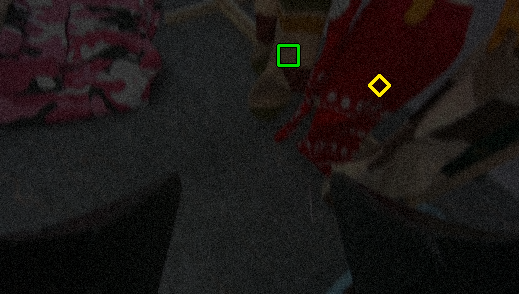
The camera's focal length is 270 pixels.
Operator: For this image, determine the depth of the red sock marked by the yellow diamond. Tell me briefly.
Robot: Around 22.5 centimeters.
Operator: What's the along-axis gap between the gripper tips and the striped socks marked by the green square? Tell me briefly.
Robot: 18.5 centimeters along the approach axis.
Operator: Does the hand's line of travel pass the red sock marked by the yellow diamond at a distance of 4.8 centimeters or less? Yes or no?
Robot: no
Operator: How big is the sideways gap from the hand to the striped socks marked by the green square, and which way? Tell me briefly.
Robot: That's 3.5 centimeters right.
